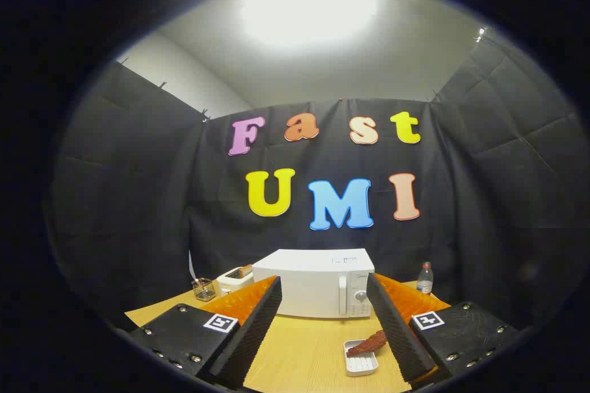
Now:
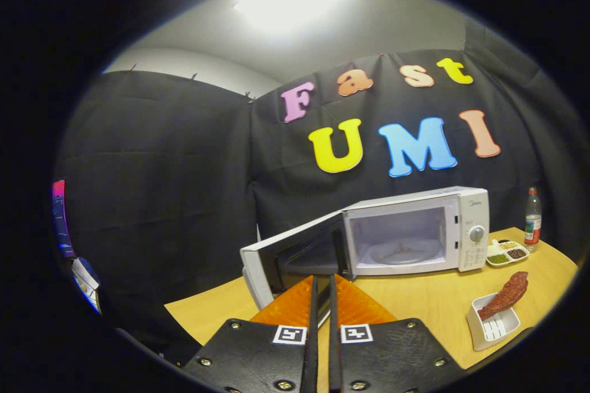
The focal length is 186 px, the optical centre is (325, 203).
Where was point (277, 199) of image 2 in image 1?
[208, 229]
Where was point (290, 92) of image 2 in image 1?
[242, 123]
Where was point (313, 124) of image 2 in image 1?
[253, 164]
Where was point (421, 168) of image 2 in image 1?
[339, 225]
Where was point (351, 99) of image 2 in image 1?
[293, 146]
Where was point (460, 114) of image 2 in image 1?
[391, 177]
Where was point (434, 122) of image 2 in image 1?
[362, 184]
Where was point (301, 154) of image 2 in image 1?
[236, 191]
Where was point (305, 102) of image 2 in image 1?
[251, 138]
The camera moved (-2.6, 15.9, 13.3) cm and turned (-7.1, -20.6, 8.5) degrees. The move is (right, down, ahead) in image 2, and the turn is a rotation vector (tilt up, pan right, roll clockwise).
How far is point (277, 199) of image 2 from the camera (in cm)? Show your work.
In image 1: (208, 229)
Lens distortion: too large to triangulate
Depth by eye ≈ 110.5 cm
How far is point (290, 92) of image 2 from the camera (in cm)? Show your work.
In image 1: (242, 123)
Lens distortion: too large to triangulate
Depth by eye ≈ 111.2 cm
